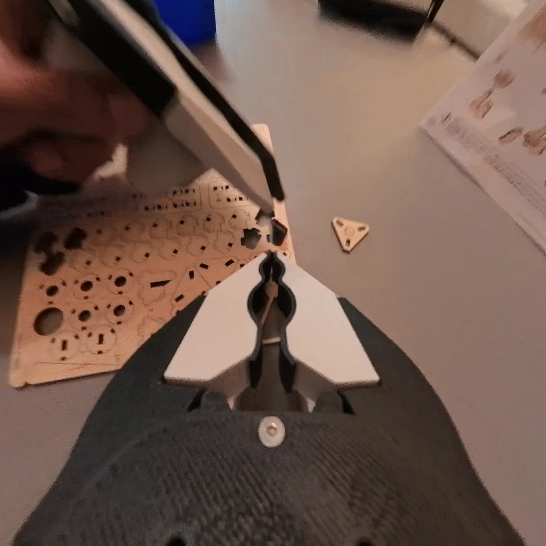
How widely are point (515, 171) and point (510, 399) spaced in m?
0.172

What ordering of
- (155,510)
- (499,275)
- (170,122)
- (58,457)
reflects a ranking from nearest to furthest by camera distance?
(155,510)
(170,122)
(58,457)
(499,275)

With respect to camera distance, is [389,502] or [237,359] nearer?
[389,502]

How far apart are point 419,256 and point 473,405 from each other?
0.101 meters

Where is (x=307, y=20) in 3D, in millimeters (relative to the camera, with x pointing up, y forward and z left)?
(321, 291, -44)

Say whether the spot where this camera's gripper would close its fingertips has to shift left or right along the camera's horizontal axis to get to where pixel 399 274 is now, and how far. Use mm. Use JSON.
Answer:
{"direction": "right", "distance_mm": 94}

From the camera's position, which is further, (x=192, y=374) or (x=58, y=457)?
(x=58, y=457)

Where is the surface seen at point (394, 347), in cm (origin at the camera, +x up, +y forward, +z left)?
(-2.4, 7.3, -3.9)

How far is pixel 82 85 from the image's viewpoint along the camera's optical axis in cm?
9.4

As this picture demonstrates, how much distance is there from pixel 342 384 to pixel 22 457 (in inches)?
7.09

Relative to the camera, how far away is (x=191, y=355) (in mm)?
71

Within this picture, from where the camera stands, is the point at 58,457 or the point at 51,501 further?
the point at 58,457

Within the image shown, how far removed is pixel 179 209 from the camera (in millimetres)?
181

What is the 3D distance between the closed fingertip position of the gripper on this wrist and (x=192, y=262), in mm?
60

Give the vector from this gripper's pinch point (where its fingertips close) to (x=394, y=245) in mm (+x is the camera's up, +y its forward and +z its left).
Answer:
(7, 26, -95)

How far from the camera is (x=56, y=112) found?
0.097 metres

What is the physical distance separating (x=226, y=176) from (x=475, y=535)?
0.417 feet

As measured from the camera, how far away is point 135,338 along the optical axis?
14.6 centimetres

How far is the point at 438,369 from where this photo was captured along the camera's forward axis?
0.148 m

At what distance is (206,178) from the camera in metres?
0.192

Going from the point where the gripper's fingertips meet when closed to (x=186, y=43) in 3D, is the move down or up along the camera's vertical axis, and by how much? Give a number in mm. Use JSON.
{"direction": "up", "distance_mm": 239}

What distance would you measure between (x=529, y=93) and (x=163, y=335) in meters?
0.290

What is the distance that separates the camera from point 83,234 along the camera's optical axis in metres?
0.171

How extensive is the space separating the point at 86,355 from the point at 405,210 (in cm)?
25.3

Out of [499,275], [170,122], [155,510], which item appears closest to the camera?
[155,510]

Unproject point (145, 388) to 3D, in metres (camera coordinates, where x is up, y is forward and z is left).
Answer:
(-0.031, 0.062, 0.034)

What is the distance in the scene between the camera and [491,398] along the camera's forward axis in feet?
0.468
